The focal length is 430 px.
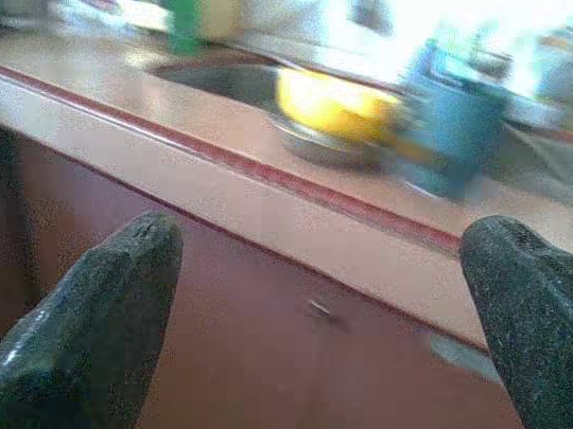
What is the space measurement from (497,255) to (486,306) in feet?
0.04

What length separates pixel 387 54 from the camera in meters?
0.83

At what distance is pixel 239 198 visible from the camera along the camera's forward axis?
0.40 meters

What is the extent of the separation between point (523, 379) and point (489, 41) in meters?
0.81

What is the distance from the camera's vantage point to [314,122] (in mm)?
394

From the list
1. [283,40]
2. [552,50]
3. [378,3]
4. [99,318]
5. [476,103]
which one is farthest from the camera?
[283,40]

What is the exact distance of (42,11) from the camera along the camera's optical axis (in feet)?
3.08

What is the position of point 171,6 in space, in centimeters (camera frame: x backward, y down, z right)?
(-74.3, -36.1, -20.0)

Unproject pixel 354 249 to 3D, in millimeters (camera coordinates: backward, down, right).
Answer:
(-359, 29, 57)

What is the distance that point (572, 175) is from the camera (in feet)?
2.18

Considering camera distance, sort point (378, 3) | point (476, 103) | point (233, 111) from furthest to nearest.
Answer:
point (378, 3), point (233, 111), point (476, 103)

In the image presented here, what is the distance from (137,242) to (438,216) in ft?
0.98

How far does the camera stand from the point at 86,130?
48.6cm

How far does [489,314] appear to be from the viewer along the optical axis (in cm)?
8.8

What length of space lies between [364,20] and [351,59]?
0.08 metres

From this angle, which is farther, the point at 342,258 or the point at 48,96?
the point at 48,96

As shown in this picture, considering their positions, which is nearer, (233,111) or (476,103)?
(476,103)

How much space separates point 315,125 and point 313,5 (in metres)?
0.59

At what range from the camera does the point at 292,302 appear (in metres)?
0.50

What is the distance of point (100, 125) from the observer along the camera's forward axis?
1.542 ft

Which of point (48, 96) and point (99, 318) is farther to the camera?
point (48, 96)

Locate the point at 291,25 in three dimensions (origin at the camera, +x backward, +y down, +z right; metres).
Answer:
(-0.914, -0.405, 0.010)

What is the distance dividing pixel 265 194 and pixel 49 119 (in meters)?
0.31
